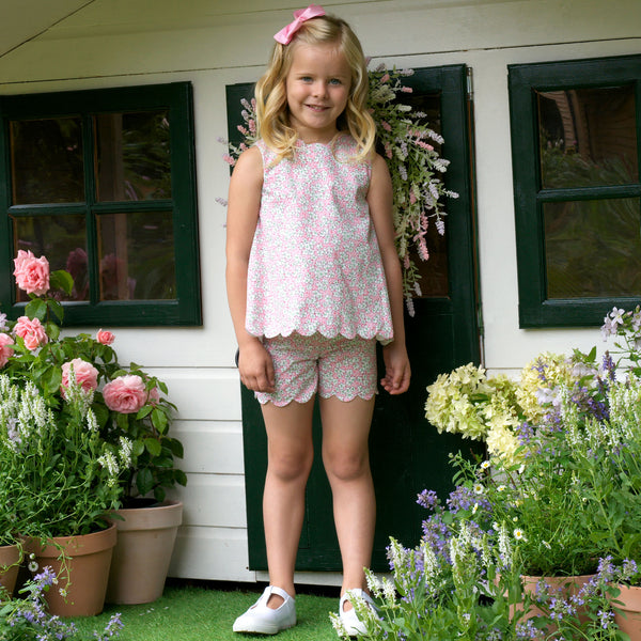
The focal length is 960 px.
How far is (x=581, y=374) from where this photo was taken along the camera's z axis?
117 inches

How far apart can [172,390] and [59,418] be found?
1.57ft

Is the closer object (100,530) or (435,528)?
(435,528)

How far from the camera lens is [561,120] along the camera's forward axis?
3.28m

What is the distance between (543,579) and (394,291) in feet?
3.44

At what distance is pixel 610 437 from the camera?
7.86 ft

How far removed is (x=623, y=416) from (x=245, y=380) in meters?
1.12

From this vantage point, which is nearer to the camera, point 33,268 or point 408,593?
point 408,593

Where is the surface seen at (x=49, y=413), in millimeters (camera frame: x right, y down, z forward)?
(-869, 300, 3076)

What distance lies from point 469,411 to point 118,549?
1.33 m

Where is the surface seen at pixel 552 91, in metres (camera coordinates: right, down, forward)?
(0.79, -0.78, 3.28)

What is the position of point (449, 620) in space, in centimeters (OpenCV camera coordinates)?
(28, 66, 210)

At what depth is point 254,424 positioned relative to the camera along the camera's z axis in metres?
3.52

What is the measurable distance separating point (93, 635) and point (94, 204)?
1.65m

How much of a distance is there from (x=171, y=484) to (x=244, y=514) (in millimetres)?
297

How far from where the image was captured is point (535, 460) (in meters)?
2.58

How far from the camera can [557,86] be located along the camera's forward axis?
10.6 ft

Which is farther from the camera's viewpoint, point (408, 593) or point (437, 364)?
point (437, 364)

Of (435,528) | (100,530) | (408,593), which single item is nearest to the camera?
(408,593)

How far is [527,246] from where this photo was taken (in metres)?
3.30

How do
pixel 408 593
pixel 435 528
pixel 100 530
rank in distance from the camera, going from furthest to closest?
pixel 100 530 > pixel 435 528 > pixel 408 593

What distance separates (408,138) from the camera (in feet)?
10.6

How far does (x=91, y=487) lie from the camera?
328cm
